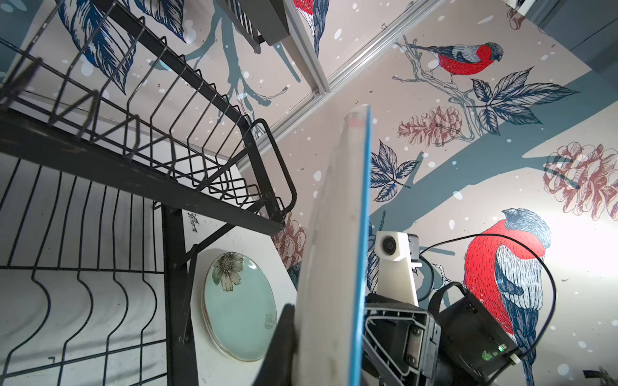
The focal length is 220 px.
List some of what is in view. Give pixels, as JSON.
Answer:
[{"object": "plate", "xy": [333, 250]}]

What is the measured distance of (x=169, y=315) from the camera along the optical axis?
1.017ft

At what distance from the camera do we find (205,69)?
50.9 cm

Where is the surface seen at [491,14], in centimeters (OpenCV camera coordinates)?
(51.9, -45.8, 61.2)

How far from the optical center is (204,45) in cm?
46.6

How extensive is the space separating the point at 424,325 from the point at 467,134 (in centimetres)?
59.2

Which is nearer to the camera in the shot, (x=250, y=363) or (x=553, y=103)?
(x=250, y=363)

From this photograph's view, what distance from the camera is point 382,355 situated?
0.18 m

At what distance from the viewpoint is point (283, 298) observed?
0.60 m

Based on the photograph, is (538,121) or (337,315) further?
(538,121)

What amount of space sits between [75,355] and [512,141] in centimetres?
89.2

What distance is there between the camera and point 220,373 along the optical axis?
350 millimetres

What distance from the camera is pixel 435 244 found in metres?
0.61

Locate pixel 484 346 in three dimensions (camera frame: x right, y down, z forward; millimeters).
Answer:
(184, 154, 224)

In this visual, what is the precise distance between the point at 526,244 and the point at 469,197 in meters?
0.16

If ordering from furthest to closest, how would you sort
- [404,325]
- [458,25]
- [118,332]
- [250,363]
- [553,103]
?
[458,25]
[553,103]
[250,363]
[118,332]
[404,325]

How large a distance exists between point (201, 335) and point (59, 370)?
0.561ft

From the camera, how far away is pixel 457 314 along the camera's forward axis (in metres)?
0.25
